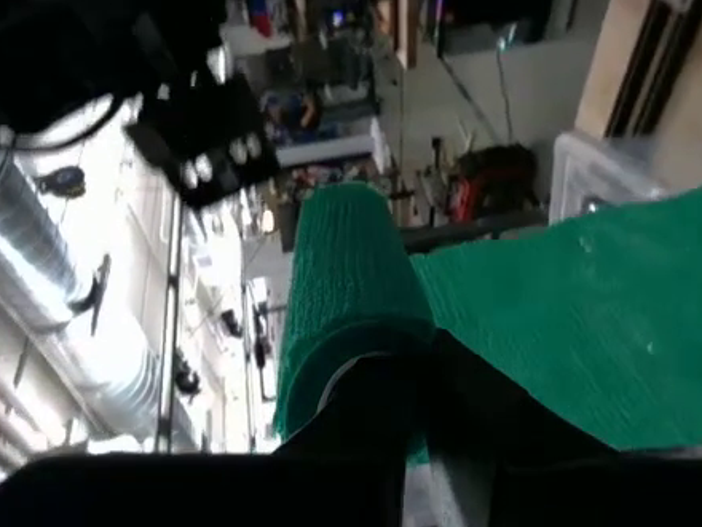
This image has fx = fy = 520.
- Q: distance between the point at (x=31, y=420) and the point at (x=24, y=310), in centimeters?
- about 55 cm
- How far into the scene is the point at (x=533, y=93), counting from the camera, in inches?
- about 101 in
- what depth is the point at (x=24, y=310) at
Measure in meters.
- about 2.68 m
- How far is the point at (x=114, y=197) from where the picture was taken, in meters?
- about 3.67 m
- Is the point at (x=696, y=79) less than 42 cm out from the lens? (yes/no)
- no
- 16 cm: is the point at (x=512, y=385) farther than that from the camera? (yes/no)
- no
